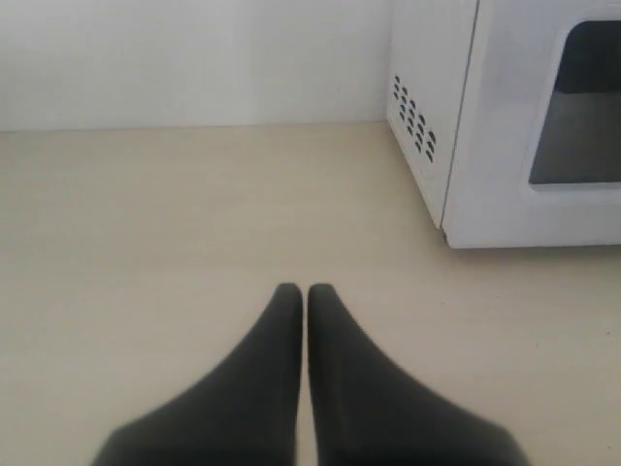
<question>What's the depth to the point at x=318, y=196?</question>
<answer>about 0.508 m</answer>
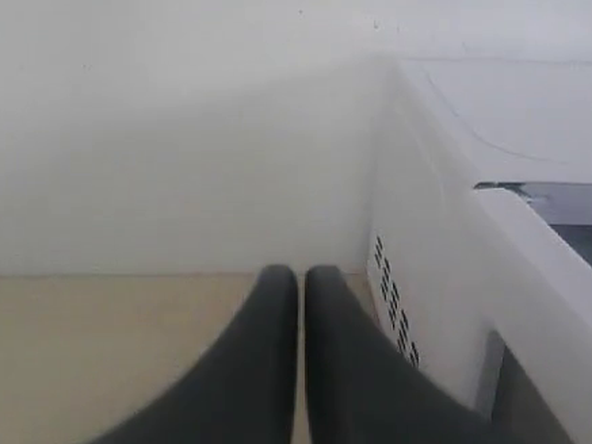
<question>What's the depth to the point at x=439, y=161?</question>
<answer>about 0.457 m</answer>
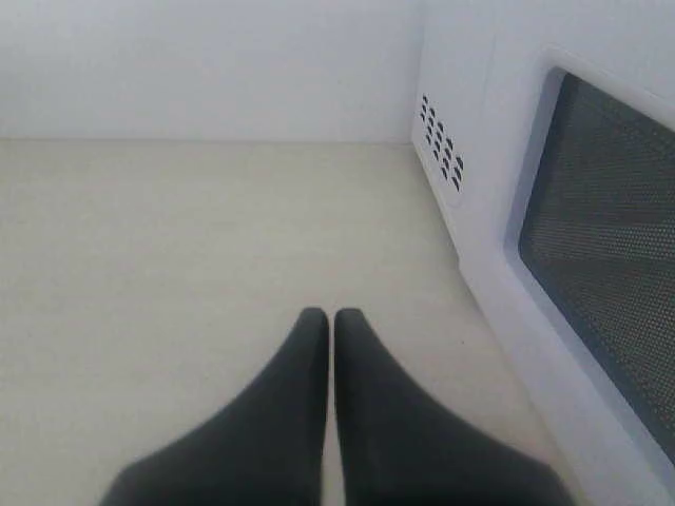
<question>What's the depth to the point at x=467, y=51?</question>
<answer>about 0.432 m</answer>
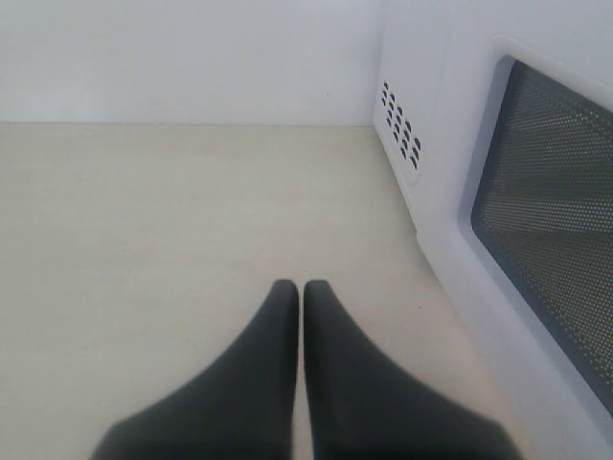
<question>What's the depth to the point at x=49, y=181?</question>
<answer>about 0.521 m</answer>
